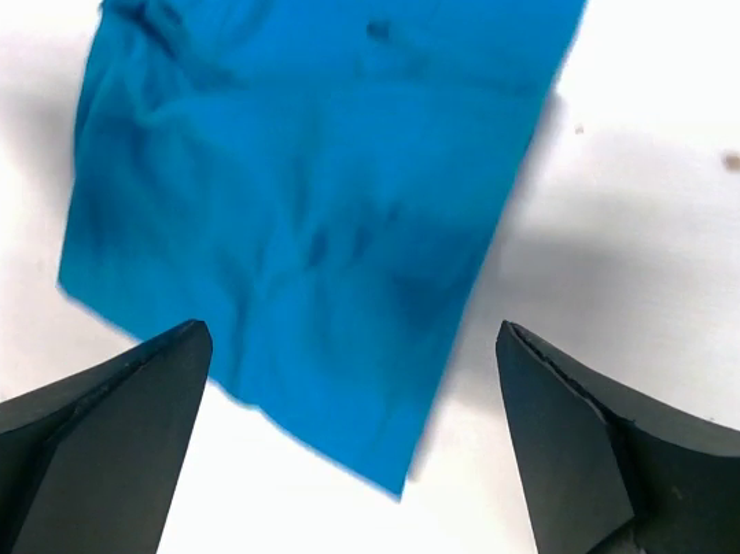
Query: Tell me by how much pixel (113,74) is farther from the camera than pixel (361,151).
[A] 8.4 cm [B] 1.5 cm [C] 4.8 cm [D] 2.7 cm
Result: C
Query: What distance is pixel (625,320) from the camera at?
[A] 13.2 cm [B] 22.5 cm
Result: B
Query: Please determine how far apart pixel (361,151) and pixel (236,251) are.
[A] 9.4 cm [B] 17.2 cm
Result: A
